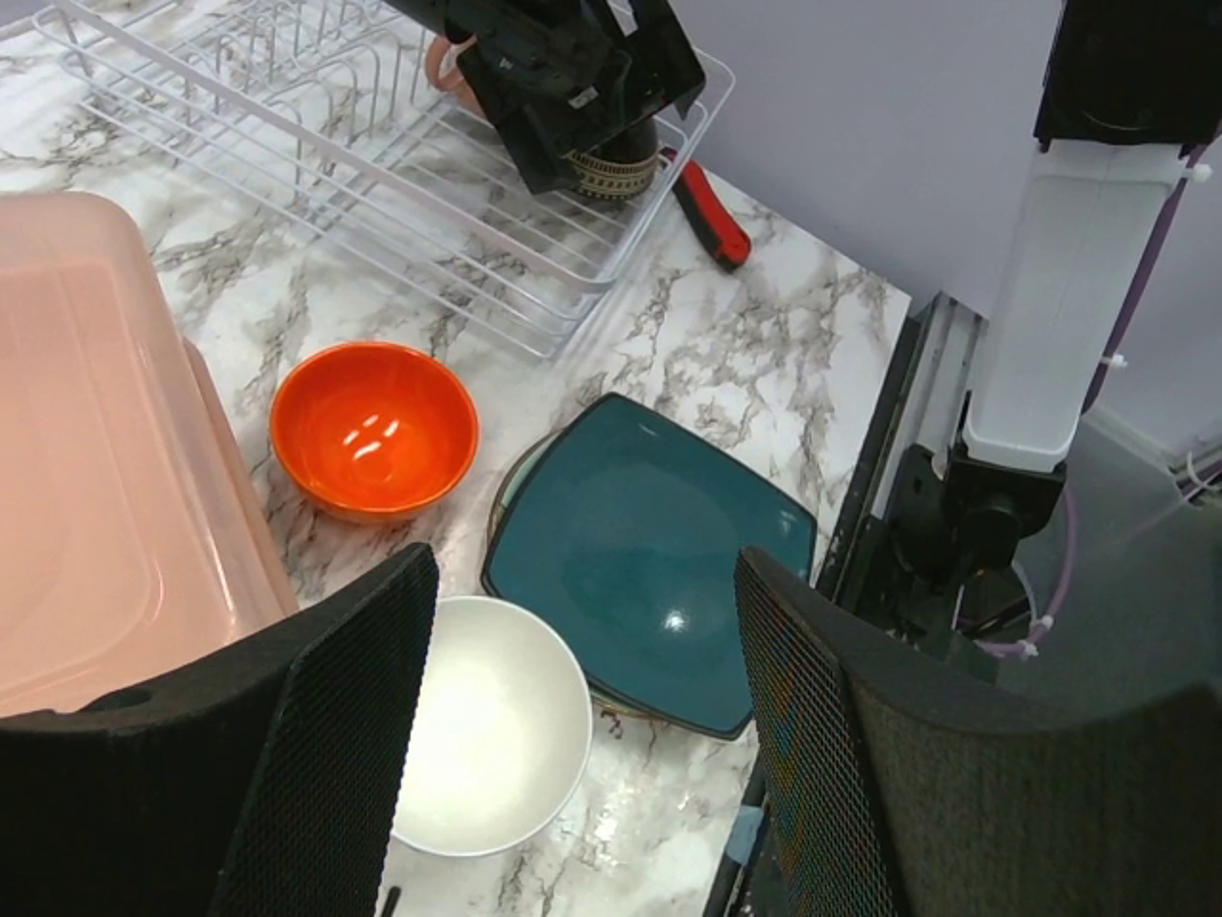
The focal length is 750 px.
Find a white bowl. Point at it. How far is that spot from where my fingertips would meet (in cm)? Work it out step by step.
Where the fingertips would meet: at (584, 562), depth ≈ 14.9 cm
White bowl: at (487, 726), depth ≈ 40.1 cm
Forward = object depth - fingertip depth = 40.1 - 14.9 = 25.2 cm
Right of the fingertips ≈ -6.3 cm
Down from the fingertips ≈ 12.1 cm
Straight-line distance = √(forward² + right² + down²) = √(25.2² + (-6.3)² + 12.1²) = 28.7 cm
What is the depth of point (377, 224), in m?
0.56
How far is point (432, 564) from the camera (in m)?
0.15
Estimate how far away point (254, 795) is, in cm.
7.6
